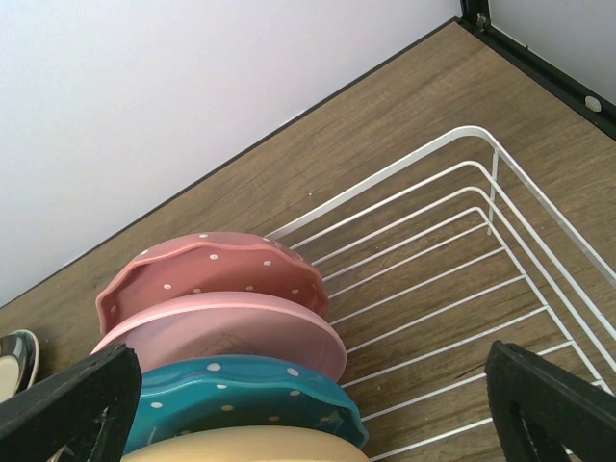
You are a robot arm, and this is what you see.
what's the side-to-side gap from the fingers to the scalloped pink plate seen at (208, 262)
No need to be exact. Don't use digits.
left: eighty-one millimetres
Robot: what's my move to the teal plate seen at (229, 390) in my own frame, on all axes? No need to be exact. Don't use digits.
left: forty-six millimetres, down: one hundred one millimetres, forward: eighty-three millimetres
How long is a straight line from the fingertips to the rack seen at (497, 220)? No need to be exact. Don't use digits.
three hundred thirty-four millimetres
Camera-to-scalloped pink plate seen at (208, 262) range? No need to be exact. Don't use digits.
two hundred ninety-six millimetres
